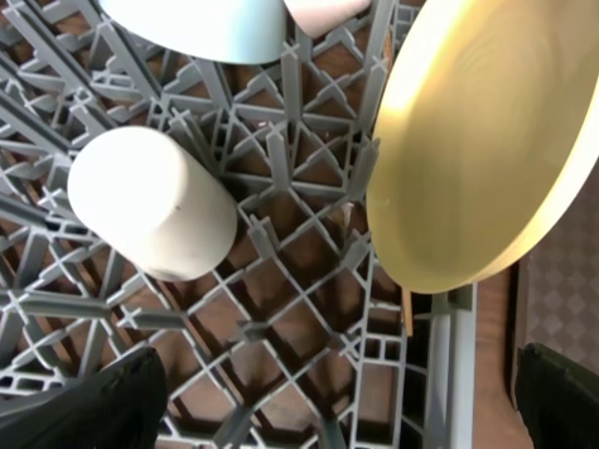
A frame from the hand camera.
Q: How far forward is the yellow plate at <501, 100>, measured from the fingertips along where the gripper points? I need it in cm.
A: 14.0 centimeters
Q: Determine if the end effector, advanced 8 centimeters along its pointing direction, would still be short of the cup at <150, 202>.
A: yes
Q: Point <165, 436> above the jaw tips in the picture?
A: no
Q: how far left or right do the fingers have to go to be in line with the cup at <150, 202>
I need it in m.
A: left by 0.087 meters
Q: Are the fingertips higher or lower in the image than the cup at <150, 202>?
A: lower
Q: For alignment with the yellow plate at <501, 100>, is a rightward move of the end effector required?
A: yes
